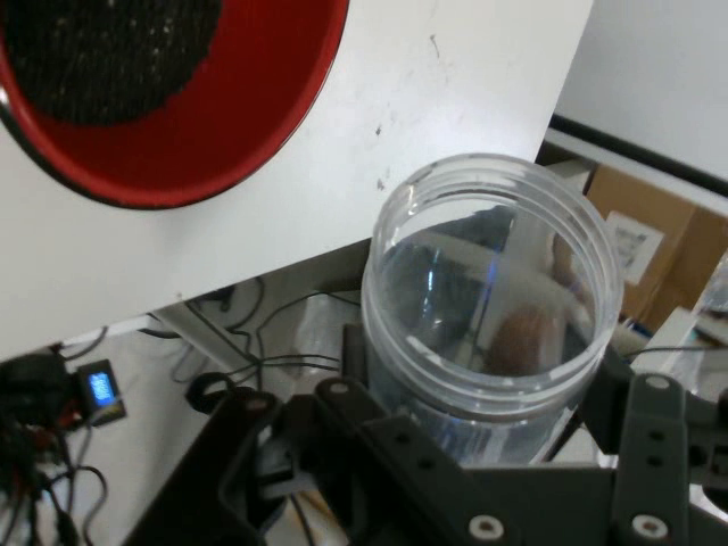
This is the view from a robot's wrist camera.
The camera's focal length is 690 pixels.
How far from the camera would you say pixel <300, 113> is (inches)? about 11.7 inches
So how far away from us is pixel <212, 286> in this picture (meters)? about 0.398 meters
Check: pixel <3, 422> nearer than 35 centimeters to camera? nope
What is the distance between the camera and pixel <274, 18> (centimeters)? about 29.3 centimeters
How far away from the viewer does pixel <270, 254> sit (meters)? about 0.428 meters
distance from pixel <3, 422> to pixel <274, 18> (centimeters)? about 48.3 centimeters
